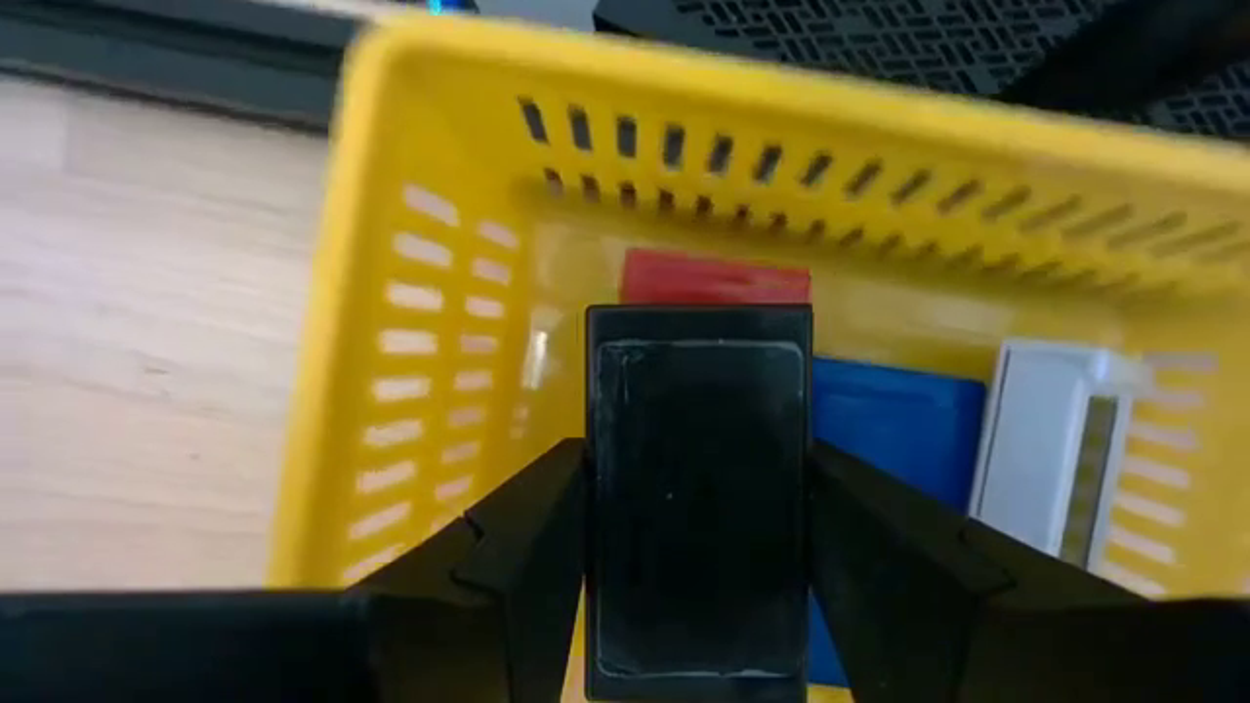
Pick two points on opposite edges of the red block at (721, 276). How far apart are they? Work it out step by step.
Physical span: about 3.3 cm
Opposite edges: (622, 276), (809, 276)
Apparent span = 809 - 622 = 187 px
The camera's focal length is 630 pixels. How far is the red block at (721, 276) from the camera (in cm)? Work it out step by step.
Distance = focal length * physical span / apparent span = 630 * 3.3 / 187 = 11.1 cm
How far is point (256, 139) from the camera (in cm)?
13.8
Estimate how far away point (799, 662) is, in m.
0.094
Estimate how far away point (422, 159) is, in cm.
9.0
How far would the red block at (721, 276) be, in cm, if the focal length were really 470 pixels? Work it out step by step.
Distance = focal length * physical span / apparent span = 470 * 3.3 / 187 = 8.3 cm
